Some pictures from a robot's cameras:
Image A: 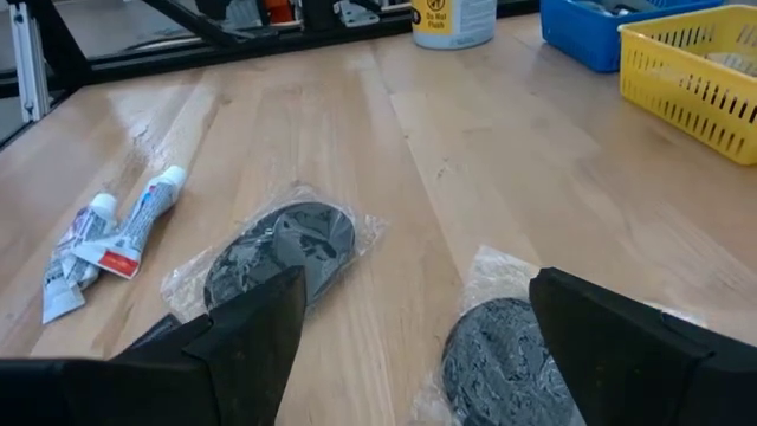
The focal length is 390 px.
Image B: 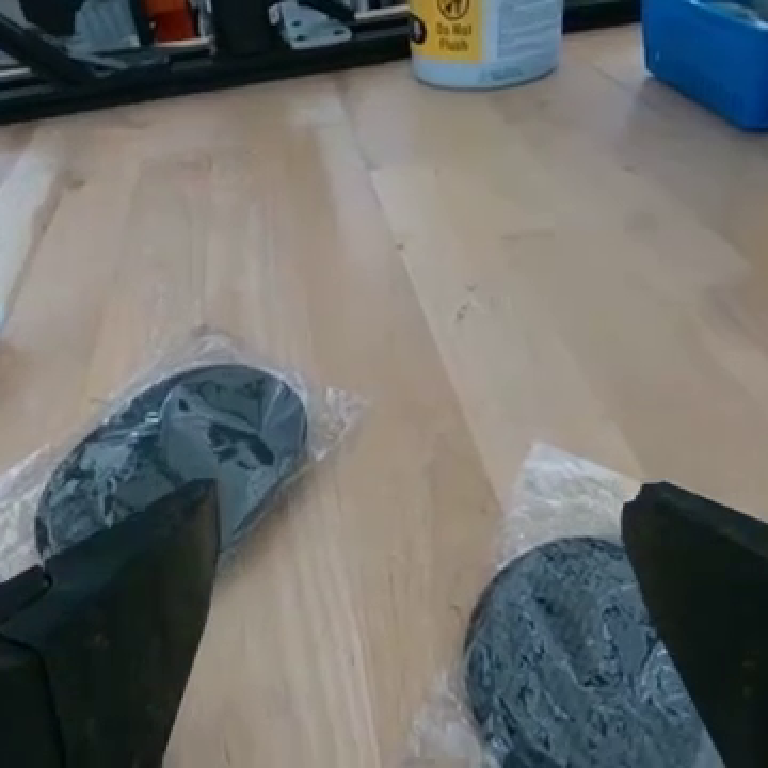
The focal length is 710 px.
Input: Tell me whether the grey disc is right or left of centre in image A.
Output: Right.
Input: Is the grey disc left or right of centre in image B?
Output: Right.
